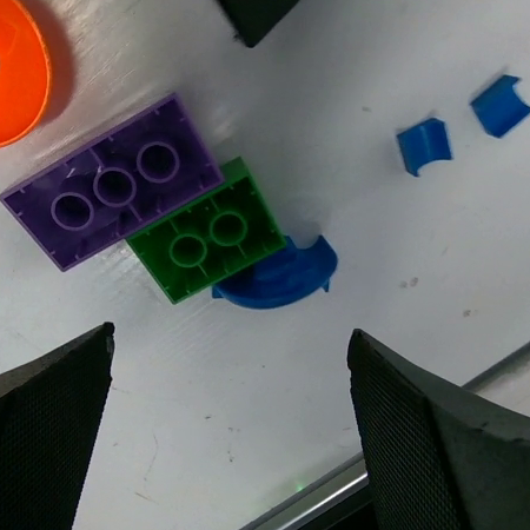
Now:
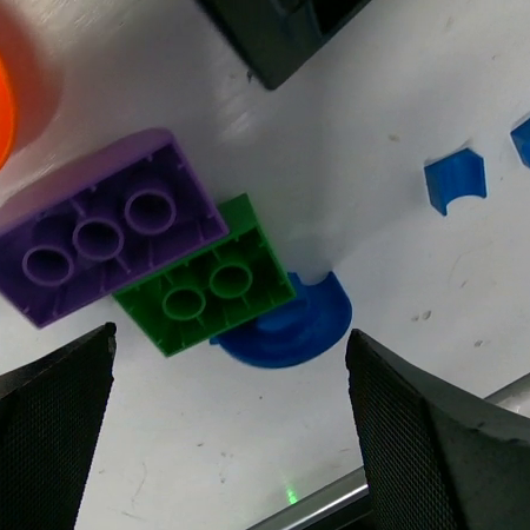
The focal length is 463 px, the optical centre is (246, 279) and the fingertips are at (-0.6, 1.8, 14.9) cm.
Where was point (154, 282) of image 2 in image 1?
[161, 228]
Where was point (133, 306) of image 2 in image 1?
[144, 251]
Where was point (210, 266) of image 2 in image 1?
[209, 215]
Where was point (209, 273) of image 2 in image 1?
[208, 222]
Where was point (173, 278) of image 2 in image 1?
[178, 226]
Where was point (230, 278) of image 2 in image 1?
[227, 227]
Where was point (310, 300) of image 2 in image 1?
[300, 255]
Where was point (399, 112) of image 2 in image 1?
[369, 85]
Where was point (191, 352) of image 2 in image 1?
[195, 302]
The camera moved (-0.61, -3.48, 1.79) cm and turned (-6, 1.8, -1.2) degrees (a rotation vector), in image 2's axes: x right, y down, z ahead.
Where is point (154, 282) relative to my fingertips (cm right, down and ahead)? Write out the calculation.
In image 1: (161, 228)
Lens distortion: small
Without the rotation = (161, 228) rotated by (6, -1.8, 1.2) degrees = (146, 176)
Disparity in y = 176 - 282 = -106 px
Pixels from centre = 176 - 279 = -103 px
Depth = (focal length * move down - pixels from centre * move ahead) / disparity = (463 * (-3.48) - (-103) * 1.79) / (-106) = (-1611.24 - (-184.37)) / (-106) = -1426.87 / (-106) = 13.5 cm
Right of the camera = (x - centre x) * depth / focal length = (154 - 246) * 13.5 / 463 = -2.7 cm
Down from the camera = (y - centre y) * depth / focal length = (282 - 279) * 13.5 / 463 = 0.1 cm
Offset = (right, down, depth) - fingertips = (-2.7, 0.1, 13.5) - (-0.6, 1.8, 14.9) = (-2.1, -1.7, -1.4) cm
Would the fingertips close on that exact spot? no
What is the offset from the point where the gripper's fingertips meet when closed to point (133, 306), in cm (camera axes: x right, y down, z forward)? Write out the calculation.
In image 1: (144, 251)
Lens distortion: small
Without the rotation = (144, 251) rotated by (6, -1.8, 1.2) degrees = (128, 199)
Disparity in y = 199 - 306 = -107 px
Pixels from centre = 199 - 279 = -80 px
Depth = (focal length * move down - pixels from centre * move ahead) / disparity = (463 * (-3.48) - (-80) * 1.79) / (-107) = (-1611.24 - (-143.2)) / (-107) = -1468.04 / (-107) = 13.7 cm
Right of the camera = (x - centre x) * depth / focal length = (133 - 246) * 13.7 / 463 = -3.3 cm
Down from the camera = (y - centre y) * depth / focal length = (306 - 279) * 13.7 / 463 = 0.8 cm
Offset = (right, down, depth) - fingertips = (-3.3, 0.8, 13.7) - (-0.6, 1.8, 14.9) = (-2.7, -1.0, -1.2) cm
Would the fingertips close on that exact spot? maybe
